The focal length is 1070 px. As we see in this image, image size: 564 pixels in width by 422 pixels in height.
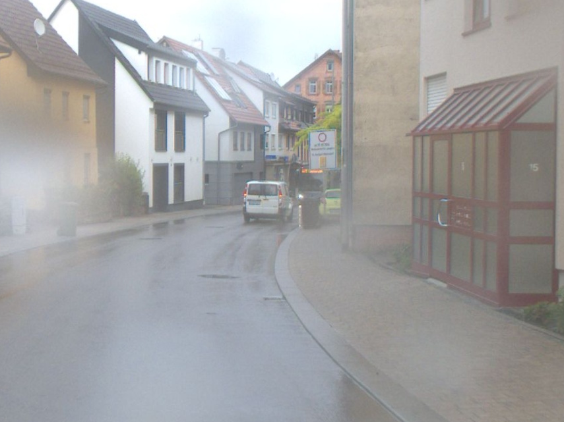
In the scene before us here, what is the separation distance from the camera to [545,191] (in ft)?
45.2

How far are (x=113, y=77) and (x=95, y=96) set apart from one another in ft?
30.0

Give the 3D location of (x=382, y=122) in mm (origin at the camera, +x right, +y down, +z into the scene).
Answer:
(2433, -2092, 26559)

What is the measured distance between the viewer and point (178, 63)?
6285cm

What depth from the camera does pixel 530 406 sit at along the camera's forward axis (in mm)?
7845

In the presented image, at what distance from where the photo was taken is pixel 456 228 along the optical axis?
15918mm

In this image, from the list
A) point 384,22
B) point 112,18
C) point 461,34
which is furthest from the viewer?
point 112,18

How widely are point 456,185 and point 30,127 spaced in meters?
27.4

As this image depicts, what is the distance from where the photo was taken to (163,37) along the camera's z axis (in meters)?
75.0

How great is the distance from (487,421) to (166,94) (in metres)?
52.7

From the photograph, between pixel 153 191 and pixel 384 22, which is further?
pixel 153 191

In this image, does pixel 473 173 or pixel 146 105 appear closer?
pixel 473 173

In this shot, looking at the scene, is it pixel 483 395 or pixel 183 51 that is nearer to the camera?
pixel 483 395

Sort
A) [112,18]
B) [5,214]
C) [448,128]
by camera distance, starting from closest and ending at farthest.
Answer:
[448,128]
[5,214]
[112,18]

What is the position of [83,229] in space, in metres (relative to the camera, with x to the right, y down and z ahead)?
(-7.17, 0.65, 38.11)

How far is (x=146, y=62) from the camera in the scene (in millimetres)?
56605

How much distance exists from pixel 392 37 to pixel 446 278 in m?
11.2

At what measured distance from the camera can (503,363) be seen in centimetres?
958

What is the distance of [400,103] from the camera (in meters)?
26.5

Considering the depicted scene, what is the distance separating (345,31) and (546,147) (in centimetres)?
1376

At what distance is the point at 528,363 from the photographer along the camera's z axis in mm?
9528

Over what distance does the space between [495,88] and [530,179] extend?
2.56 meters

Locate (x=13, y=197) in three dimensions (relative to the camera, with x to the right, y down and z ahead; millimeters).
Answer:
(-8574, -403, 33375)
